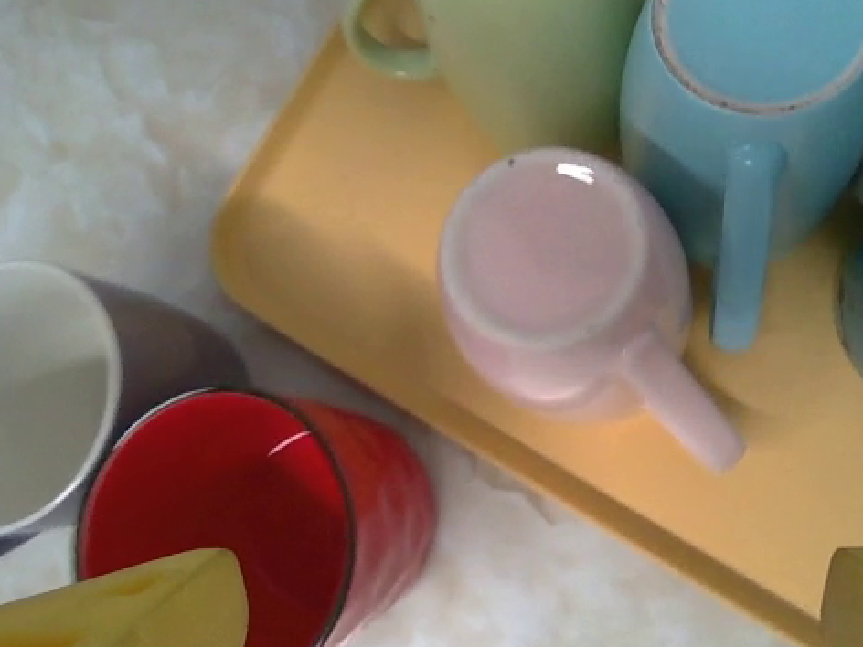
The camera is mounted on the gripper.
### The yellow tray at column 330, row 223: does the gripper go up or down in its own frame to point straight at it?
Down

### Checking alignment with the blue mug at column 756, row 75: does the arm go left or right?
Right

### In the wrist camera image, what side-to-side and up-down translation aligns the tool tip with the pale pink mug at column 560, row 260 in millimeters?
Right by 7 mm / up by 6 mm

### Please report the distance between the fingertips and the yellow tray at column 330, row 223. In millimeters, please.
~240 mm

